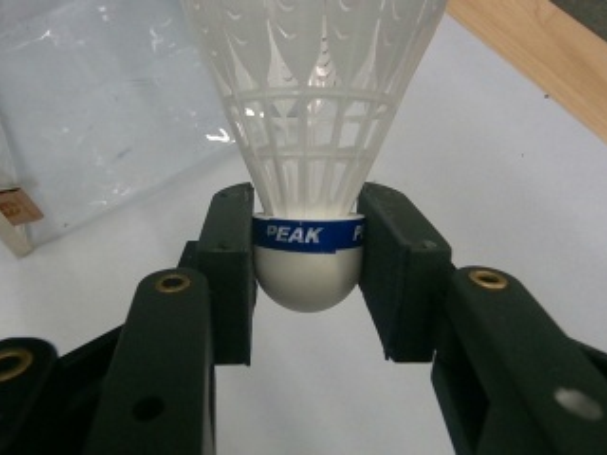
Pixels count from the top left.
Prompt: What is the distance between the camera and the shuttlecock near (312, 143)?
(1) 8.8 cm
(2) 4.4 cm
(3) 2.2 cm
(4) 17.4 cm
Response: (1) 8.8 cm

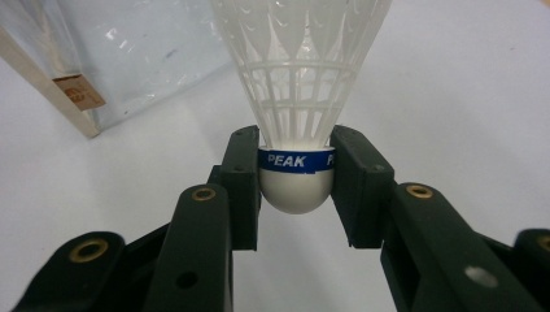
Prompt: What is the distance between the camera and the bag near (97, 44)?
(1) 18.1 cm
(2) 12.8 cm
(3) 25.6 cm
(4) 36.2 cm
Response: (3) 25.6 cm

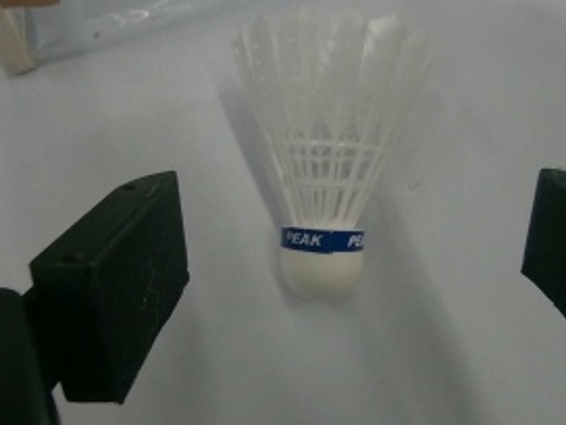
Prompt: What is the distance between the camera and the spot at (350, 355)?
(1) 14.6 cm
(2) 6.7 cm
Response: (1) 14.6 cm

